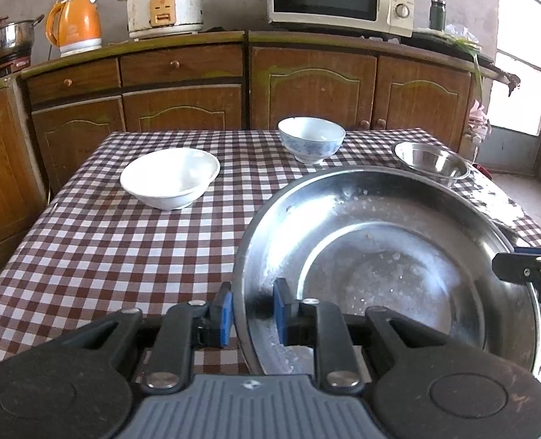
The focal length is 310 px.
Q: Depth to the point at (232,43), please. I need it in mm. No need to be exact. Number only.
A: 748
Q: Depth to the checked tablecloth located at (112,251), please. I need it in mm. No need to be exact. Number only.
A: 358
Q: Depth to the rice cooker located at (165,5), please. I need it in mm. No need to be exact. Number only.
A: 738
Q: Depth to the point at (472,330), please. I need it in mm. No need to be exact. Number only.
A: 161
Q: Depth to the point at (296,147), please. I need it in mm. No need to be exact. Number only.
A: 541
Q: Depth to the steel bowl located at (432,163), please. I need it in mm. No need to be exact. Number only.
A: 575
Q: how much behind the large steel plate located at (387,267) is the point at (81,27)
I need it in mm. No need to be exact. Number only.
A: 544
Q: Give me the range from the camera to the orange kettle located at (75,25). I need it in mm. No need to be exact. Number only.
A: 723
